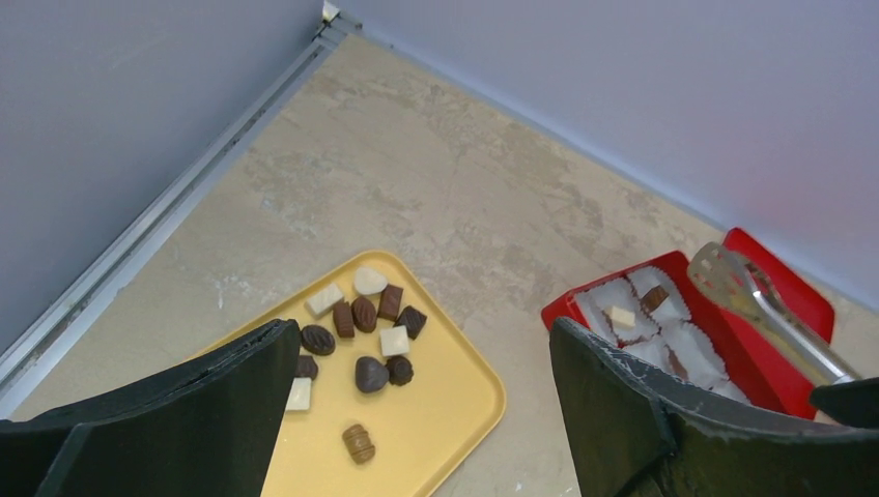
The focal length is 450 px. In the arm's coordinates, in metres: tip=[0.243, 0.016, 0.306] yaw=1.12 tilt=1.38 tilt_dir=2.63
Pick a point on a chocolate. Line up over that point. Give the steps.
Chocolate: pixel (318, 342)
Where the gripper would land: (332, 444)
Offset right in the picture ≈ -0.025 m
Offset up in the picture ≈ 0.084 m
Picture right, in the arm's axes = (cos(yaw), sin(yaw)) = (cos(1.12), sin(1.12)) = (0.436, 0.900)
Picture up, in the arm's axes = (-sin(yaw), cos(yaw)) = (-0.900, 0.436)
Move = offset right × picture right + offset up × picture up = -0.025 × (0.436, 0.900) + 0.084 × (-0.900, 0.436) = (-0.086, 0.014) m
New position = tip + move = (0.243, 0.016) + (-0.086, 0.014) = (0.157, 0.030) m
Distance to move = √((-0.086)² + 0.014²) = 0.087 m
Lined up to begin with (within 0.02 m)? 0.087 ≥ 0.02, so no
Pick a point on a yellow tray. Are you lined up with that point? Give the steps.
Yellow tray: pixel (428, 418)
Where the gripper would land: (332, 444)
Offset right in the picture ≈ 0.087 m
Offset up in the picture ≈ 0.028 m
Picture right, in the arm's axes = (cos(yaw), sin(yaw)) = (cos(1.12), sin(1.12)) = (0.436, 0.900)
Picture up, in the arm's axes = (-sin(yaw), cos(yaw)) = (-0.900, 0.436)
Move = offset right × picture right + offset up × picture up = 0.087 × (0.436, 0.900) + 0.028 × (-0.900, 0.436) = (0.013, 0.091) m
New position = tip + move = (0.243, 0.016) + (0.013, 0.091) = (0.256, 0.107) m
Distance to move = √(0.013² + 0.091²) = 0.092 m
Lined up (within 0.02 m)? 0.092 ≥ 0.02, so no
